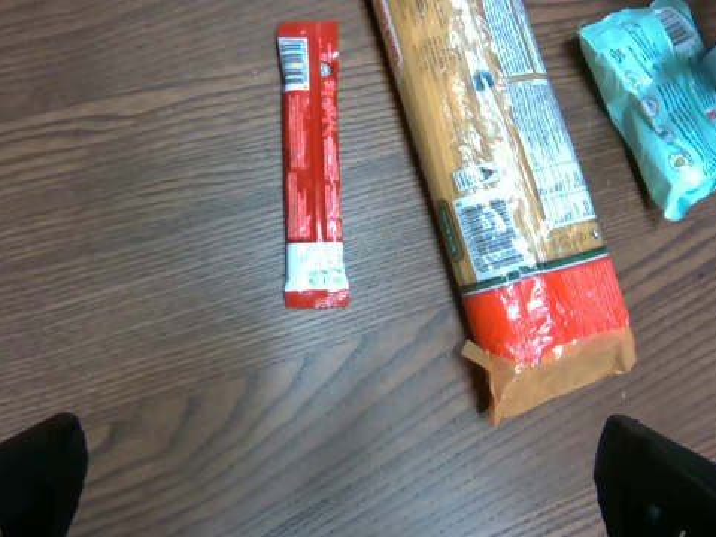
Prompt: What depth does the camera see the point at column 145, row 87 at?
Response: ~250 millimetres

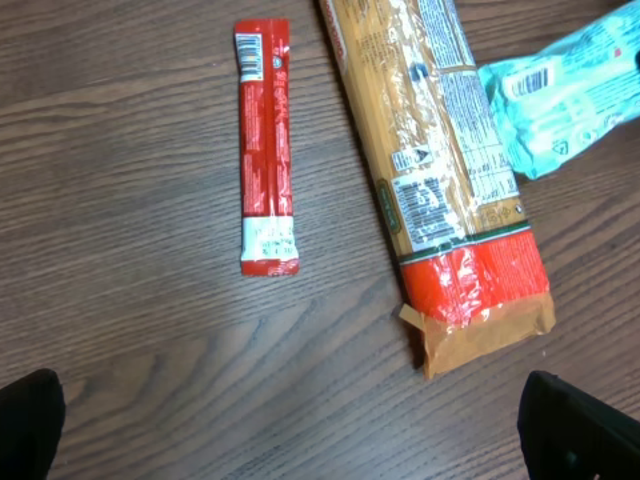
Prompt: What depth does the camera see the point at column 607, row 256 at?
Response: ~309 millimetres

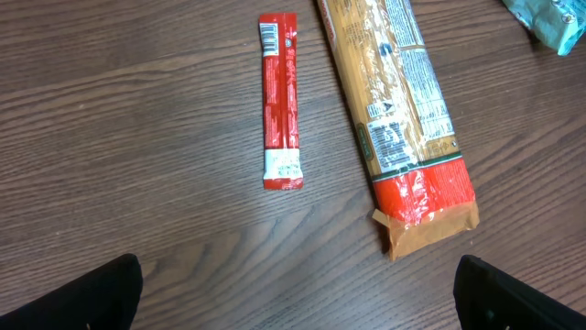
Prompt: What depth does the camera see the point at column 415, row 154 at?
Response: ~245 millimetres

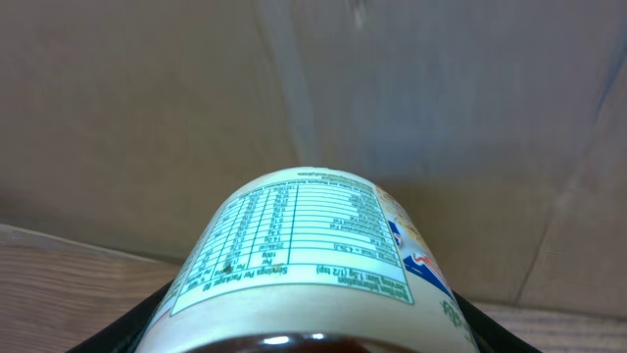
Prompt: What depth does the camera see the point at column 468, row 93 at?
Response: ~143 millimetres

